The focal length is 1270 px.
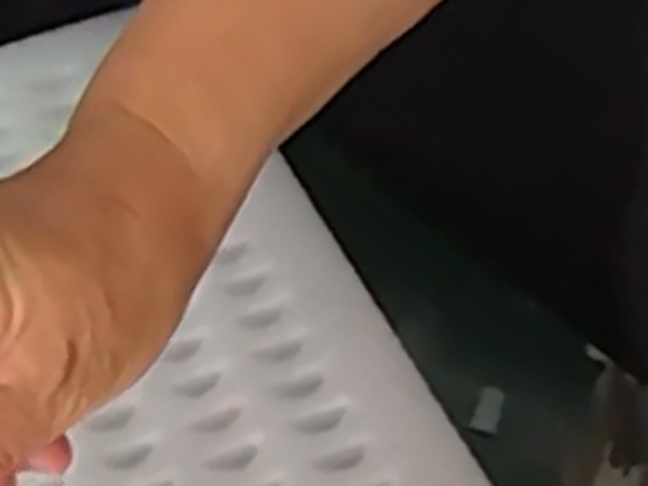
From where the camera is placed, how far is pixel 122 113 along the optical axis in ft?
1.063

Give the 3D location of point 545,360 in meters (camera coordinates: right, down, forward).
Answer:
(0.141, 0.075, 0.813)

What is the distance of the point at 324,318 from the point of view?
1.401ft

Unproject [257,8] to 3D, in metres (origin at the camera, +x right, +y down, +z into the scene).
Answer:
(-0.017, -0.061, 0.335)

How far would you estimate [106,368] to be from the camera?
0.299 meters

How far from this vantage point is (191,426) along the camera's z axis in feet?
1.316

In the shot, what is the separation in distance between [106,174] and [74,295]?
35 mm

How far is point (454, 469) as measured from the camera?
0.394 meters

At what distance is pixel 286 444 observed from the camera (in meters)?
0.397

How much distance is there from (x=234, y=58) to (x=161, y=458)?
0.134m

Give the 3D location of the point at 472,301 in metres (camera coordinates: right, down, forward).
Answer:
(0.093, 0.037, 0.804)

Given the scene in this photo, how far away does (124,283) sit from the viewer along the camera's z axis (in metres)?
0.301

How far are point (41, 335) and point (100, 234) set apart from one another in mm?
28

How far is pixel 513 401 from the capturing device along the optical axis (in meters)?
0.800

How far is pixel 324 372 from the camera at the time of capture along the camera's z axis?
418 millimetres

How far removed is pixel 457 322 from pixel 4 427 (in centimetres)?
54.1
